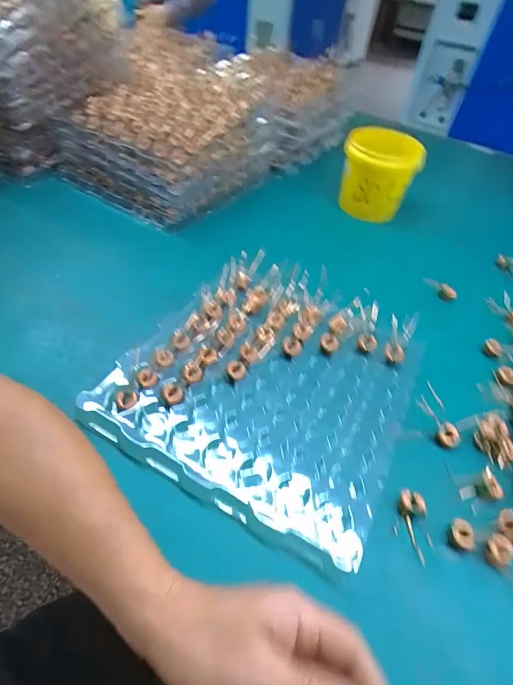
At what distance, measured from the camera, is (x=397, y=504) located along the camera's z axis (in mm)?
335

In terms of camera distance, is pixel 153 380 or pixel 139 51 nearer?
pixel 153 380

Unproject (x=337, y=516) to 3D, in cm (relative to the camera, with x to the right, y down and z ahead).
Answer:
(6.9, 14.9, 31.9)

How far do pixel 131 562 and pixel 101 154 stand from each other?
0.624 m

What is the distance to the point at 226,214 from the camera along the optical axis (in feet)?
2.255

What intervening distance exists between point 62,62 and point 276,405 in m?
0.677

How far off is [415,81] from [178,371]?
2443 millimetres

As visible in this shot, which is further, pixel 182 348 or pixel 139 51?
pixel 139 51

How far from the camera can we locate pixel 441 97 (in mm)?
2079

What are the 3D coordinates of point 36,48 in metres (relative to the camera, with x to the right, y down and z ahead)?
(-0.346, -0.463, 0.586)

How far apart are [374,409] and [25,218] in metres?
0.635

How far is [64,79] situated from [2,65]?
11.4 centimetres

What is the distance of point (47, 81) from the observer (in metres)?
0.630

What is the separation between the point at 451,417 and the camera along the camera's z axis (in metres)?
0.392

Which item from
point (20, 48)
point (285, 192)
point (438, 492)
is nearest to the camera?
point (438, 492)

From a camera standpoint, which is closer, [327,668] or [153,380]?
[327,668]

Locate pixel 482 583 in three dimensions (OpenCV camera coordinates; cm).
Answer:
(18.1, 19.2, 29.8)

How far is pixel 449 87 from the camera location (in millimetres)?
2018

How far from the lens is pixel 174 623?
21.8 centimetres

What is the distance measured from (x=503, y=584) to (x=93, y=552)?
1.025 ft

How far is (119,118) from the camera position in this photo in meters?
0.623

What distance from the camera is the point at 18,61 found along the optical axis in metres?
0.605

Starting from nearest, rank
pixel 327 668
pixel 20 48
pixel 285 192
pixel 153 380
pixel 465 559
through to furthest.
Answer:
pixel 327 668
pixel 465 559
pixel 153 380
pixel 20 48
pixel 285 192
